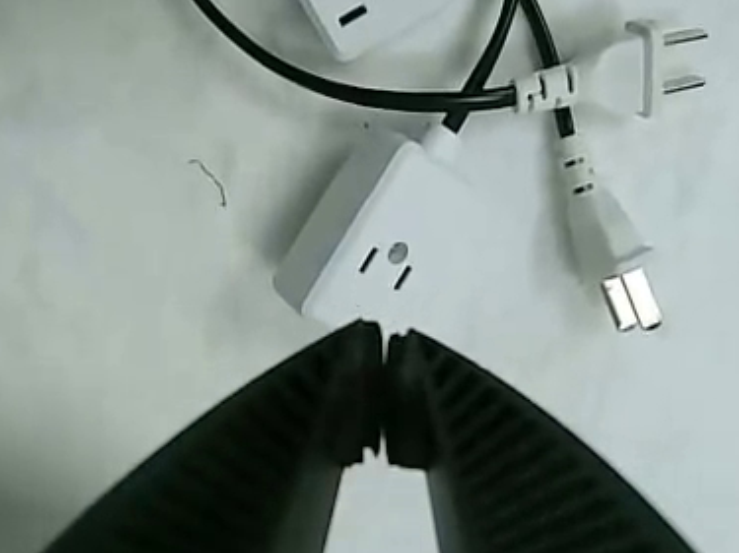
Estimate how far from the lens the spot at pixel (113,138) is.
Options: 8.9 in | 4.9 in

8.9 in

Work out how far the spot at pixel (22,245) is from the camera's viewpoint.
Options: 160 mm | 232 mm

232 mm

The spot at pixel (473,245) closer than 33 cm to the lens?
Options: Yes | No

Yes

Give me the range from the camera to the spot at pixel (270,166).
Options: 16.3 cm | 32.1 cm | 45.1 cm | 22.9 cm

22.9 cm

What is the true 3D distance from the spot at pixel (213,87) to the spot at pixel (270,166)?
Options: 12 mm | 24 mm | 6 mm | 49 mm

24 mm

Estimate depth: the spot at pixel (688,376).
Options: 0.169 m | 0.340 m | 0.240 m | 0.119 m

0.240 m

